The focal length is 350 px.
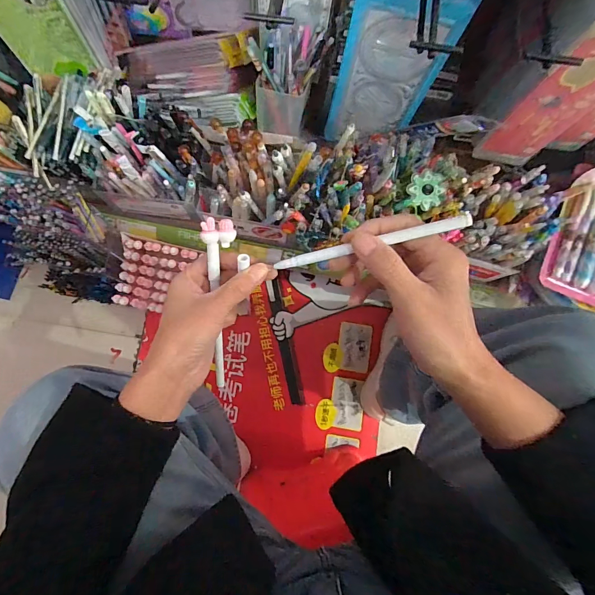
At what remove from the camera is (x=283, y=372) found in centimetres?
75.6

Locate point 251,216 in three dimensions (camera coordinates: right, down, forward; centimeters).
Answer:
(-7.9, -13.0, 55.7)

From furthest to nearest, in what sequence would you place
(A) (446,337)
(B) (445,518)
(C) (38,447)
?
(B) (445,518) → (C) (38,447) → (A) (446,337)

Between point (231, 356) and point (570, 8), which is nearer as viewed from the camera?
point (570, 8)

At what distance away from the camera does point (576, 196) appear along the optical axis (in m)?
0.522

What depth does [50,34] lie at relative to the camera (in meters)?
0.440

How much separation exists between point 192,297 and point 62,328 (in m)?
0.655

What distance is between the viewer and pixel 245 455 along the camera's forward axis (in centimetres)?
71.0

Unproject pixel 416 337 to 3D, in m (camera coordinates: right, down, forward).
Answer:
(0.077, 0.027, 0.247)

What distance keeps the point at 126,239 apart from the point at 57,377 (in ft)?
1.132

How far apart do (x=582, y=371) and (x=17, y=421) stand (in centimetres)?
46.7

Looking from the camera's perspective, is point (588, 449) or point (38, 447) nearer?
point (38, 447)

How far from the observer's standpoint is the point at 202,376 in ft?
0.944

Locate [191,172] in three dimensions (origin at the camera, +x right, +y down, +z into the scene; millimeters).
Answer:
(-156, -181, 487)

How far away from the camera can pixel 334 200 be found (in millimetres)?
499

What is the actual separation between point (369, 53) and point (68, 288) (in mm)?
615

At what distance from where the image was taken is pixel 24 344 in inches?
28.80

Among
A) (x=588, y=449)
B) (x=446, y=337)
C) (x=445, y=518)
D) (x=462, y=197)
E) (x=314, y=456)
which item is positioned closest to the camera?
(x=446, y=337)

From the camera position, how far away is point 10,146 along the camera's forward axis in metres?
0.486

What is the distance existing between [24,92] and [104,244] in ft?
0.813

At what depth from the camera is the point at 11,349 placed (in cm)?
73.0

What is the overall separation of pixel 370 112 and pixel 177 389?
18.64 inches

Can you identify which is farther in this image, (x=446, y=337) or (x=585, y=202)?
(x=585, y=202)
